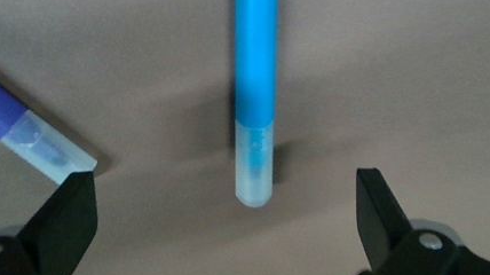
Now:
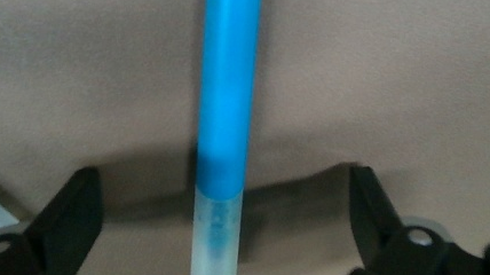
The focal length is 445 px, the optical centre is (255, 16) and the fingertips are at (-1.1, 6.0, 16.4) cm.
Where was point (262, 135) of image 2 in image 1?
[286, 77]
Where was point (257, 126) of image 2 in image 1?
[281, 70]
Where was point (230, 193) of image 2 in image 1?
[264, 122]
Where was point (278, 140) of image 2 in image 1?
[298, 80]
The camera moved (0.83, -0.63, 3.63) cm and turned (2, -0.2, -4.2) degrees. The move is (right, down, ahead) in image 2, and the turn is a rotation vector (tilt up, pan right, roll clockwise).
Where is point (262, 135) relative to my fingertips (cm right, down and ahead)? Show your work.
Same point in image 1: (286, 77)
Lens distortion: small
With the camera's turn undone = (286, 77) rotated by (-2, 0.2, 4.2) degrees = (283, 95)
Shift in y = 95 − 135 = -40 px
Pixels from centre = 95 − 16 = 79 px
Depth = (focal length × move down − pixels from centre × move ahead) ÷ shift = (445 × (-0.63) − 79 × 3.63) ÷ (-40) = (-280.35 − 286.77) ÷ (-40) = -567.12 ÷ (-40) = 14.2 cm
Right of the camera = (x − centre x) × depth ÷ focal length = (262 − 255) × 14.2 ÷ 445 = 0.2 cm
Down from the camera = (y − centre y) × depth ÷ focal length = (135 − 16) × 14.2 ÷ 445 = 3.8 cm
From the fingertips = (right, down, depth) − fingertips = (0.2, 3.8, 14.2) − (-1.1, 6.0, 16.4) = (1.3, -2.2, -2.2) cm
Would the fingertips close on that exact spot? no
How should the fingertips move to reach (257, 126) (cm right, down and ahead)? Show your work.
Same point in image 1: (281, 70)
Lens distortion: small
With the camera's turn undone = (281, 70) rotated by (-2, 0.2, 4.2) degrees = (278, 88)
Shift in y = 88 − 126 = -38 px
Pixels from centre = 88 − 16 = 72 px
Depth = (focal length × move down − pixels from centre × move ahead) ÷ shift = (445 × (-0.63) − 72 × 3.63) ÷ (-38) = (-280.35 − 261.36) ÷ (-38) = -541.71 ÷ (-38) = 14.3 cm
Right of the camera = (x − centre x) × depth ÷ focal length = (257 − 255) × 14.3 ÷ 445 = 0.1 cm
Down from the camera = (y − centre y) × depth ÷ focal length = (126 − 16) × 14.3 ÷ 445 = 3.5 cm
From the fingertips = (right, down, depth) − fingertips = (0.1, 3.5, 14.3) − (-1.1, 6.0, 16.4) = (1.2, -2.5, -2.1) cm
Would the fingertips close on that exact spot? no
